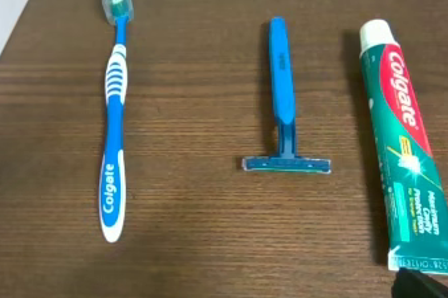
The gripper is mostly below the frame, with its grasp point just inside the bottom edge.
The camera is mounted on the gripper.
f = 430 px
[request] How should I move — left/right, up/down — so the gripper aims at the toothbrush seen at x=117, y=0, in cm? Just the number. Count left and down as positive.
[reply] (3.3, -3.6)
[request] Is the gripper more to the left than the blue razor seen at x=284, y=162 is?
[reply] Yep.
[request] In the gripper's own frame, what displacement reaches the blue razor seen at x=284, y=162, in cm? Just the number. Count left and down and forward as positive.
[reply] (-6.0, 3.0, 12.1)
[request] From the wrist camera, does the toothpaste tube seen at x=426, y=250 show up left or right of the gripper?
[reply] right
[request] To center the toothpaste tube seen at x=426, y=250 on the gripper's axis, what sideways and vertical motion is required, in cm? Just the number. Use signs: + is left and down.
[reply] (-11.3, 5.0)
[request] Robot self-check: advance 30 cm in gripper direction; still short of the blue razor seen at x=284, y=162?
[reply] Nope.
